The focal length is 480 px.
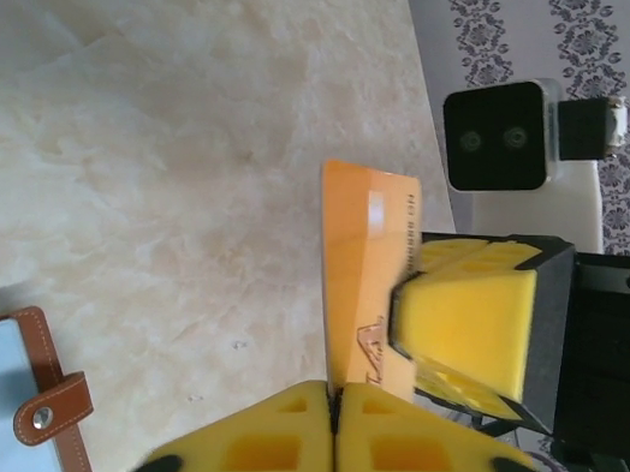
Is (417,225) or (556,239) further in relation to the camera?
(556,239)

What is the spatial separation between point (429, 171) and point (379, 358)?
578 millimetres

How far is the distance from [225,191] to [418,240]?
0.268m

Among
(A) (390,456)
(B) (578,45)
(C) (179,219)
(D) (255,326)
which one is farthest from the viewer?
(B) (578,45)

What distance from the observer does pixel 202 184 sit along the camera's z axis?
1.179ft

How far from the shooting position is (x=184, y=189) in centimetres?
34.6

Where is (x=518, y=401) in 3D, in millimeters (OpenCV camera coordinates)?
(53, 43, 120)

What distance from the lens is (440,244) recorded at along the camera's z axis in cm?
16.2

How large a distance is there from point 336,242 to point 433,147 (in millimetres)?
618

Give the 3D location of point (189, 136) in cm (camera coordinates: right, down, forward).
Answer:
(-9.3, -7.4, 35.5)

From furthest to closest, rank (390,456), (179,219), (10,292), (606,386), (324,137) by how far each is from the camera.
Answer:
1. (324,137)
2. (179,219)
3. (10,292)
4. (606,386)
5. (390,456)

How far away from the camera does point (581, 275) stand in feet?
0.545

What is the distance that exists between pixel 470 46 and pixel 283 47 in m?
0.371

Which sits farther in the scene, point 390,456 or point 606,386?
point 606,386

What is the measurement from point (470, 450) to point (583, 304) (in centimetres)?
12.3

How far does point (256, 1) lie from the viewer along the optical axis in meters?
0.430

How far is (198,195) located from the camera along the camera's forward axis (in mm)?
355

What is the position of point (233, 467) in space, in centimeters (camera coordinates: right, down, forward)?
(-1.2, 3.5, 7.1)

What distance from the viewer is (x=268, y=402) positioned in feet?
0.265

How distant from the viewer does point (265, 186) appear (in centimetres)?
40.9

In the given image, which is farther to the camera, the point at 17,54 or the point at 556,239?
the point at 17,54

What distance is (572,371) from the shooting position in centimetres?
15.7
